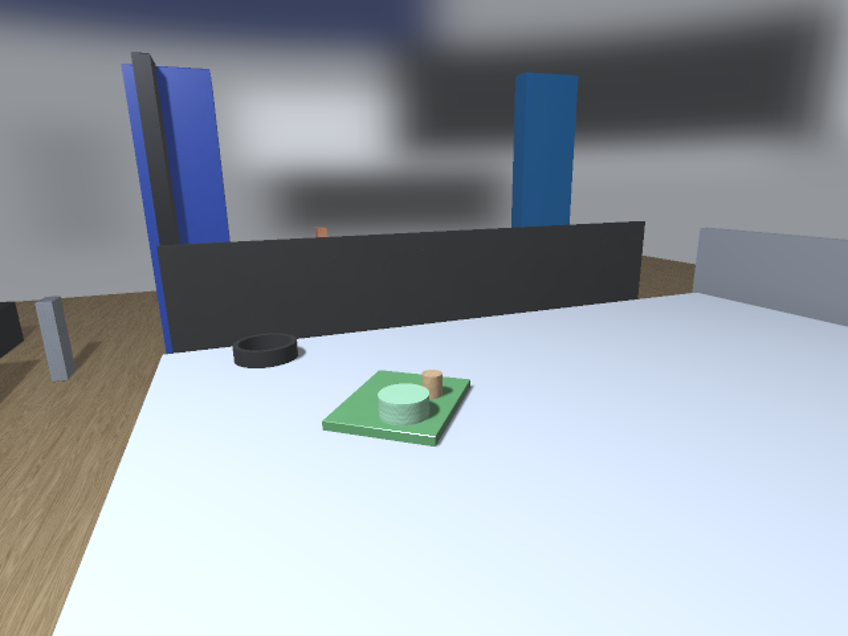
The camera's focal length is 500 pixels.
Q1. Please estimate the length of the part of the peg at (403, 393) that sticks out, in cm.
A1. 2.3

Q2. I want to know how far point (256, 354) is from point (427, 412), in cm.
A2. 29.9

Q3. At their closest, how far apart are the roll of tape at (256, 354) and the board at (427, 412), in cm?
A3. 14.9

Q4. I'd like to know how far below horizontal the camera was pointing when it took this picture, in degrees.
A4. 15

